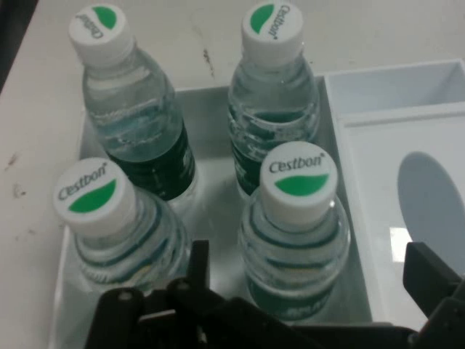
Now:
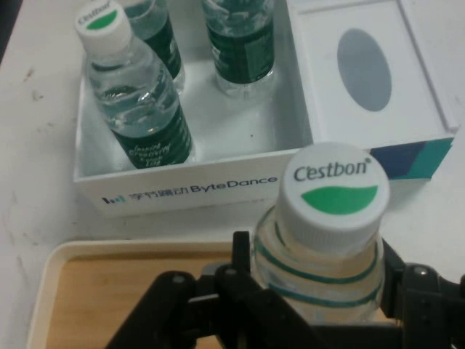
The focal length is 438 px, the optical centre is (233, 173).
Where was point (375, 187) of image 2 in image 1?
moved
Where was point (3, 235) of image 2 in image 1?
out of view
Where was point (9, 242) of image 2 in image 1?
out of view
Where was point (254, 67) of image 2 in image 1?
hidden
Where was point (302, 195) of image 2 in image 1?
moved
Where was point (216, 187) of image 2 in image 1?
out of view
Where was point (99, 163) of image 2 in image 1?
[84, 307]
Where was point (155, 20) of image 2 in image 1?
[166, 136]
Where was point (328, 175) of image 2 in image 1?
moved
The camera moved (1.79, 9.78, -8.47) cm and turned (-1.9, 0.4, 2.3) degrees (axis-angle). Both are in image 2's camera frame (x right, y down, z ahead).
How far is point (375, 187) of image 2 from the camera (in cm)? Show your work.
In image 1: it moved, so can't triangulate
Depth by eye ≈ 13.1 cm
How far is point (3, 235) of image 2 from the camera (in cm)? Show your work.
In image 1: out of view, so can't triangulate
Depth by eye ≈ 42.0 cm
